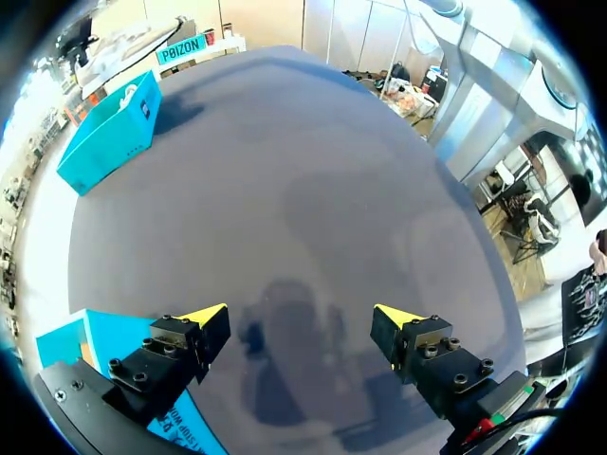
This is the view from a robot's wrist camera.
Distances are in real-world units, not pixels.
**Distance from point (434, 258) to point (357, 397)?**
24.6 centimetres

**Point (357, 397) closer than point (250, 205)? Reply YES or NO.**
YES

**In this picture, how far from the camera is point (184, 191)?**
31.0 centimetres

**Which is more close to camera, point (176, 136) or point (304, 390)?**
point (304, 390)

**So how far away from us is point (434, 258) in this picture?**
27.9 centimetres

